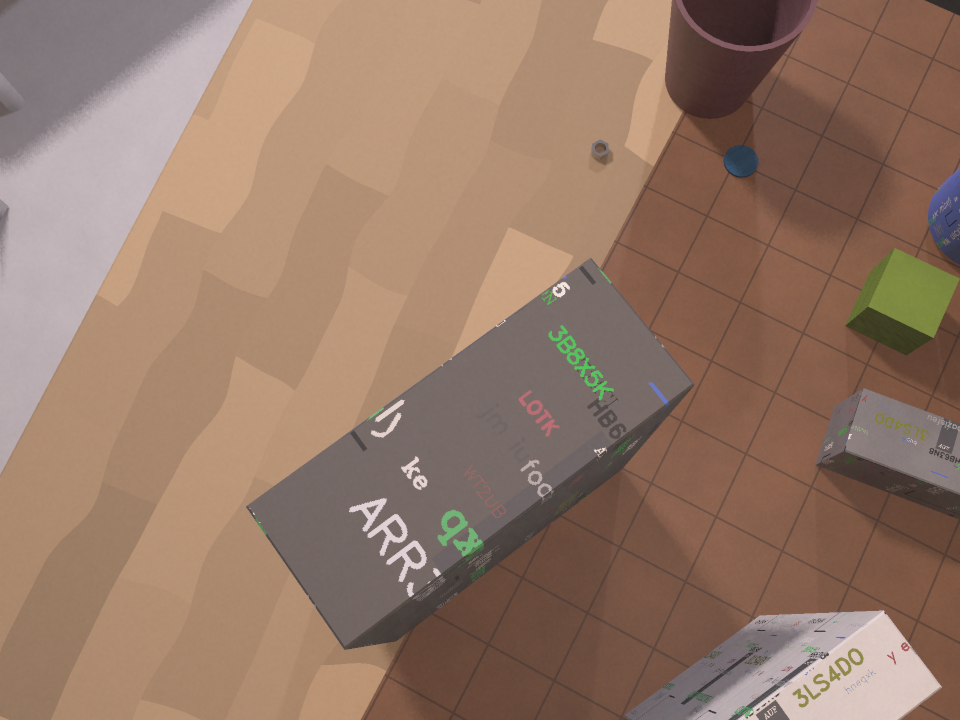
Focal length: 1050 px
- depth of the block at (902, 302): 558 millimeters
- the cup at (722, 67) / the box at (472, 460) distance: 296 millimeters
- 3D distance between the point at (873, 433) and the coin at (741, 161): 182 millimeters
